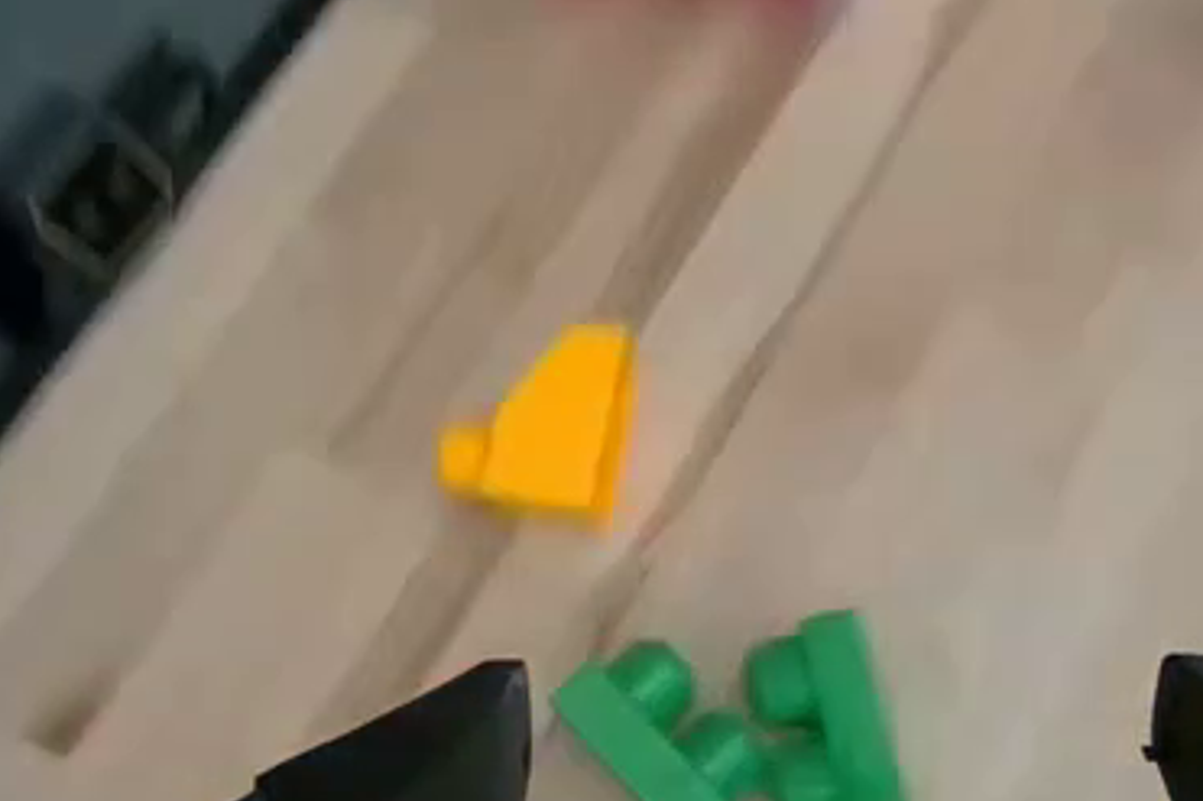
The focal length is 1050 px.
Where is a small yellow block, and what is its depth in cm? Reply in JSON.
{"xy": [536, 458], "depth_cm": 33.7}
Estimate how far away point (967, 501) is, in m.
0.36
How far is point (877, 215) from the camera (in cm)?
39.0
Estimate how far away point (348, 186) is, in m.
0.40
